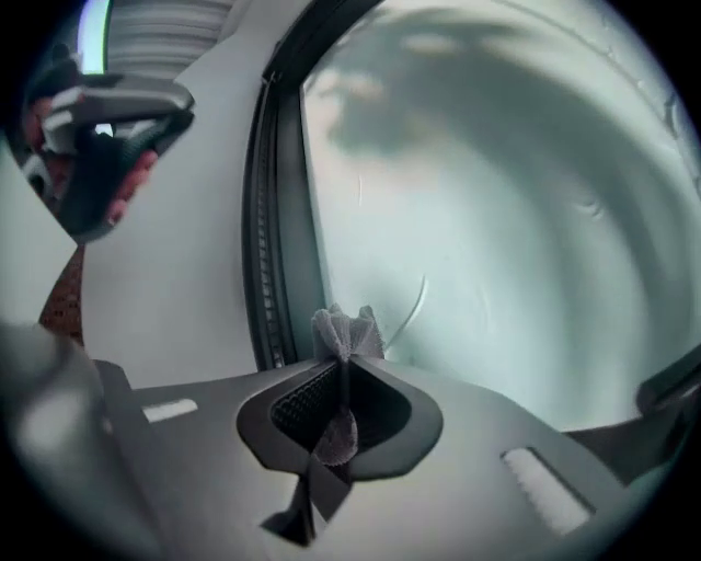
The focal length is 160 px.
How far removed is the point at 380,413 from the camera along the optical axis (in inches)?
2.77

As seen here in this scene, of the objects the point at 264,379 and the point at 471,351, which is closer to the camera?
the point at 264,379

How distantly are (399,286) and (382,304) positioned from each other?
2.6cm

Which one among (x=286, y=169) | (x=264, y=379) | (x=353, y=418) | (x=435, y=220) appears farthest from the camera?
(x=286, y=169)

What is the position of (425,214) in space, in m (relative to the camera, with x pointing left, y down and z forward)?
(-0.063, -0.054, 0.128)

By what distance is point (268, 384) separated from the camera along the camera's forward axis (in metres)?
0.065

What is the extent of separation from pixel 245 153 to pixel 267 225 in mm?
255

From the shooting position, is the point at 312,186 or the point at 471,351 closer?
the point at 471,351

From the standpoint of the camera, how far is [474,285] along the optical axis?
105 millimetres

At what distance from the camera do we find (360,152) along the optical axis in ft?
0.570

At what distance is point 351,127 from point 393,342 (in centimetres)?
27.7

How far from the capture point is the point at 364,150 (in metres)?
0.170

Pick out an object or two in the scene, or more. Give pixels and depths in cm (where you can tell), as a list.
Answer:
- window glass (493, 220)
- small grey cloth (347, 332): 11.0 cm

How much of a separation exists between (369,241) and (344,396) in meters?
0.142

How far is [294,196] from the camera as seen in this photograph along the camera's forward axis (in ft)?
0.769

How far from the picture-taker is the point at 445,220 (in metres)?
0.117

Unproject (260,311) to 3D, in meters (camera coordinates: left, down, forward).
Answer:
(0.100, 0.037, 0.168)

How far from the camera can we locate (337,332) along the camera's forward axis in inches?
4.26
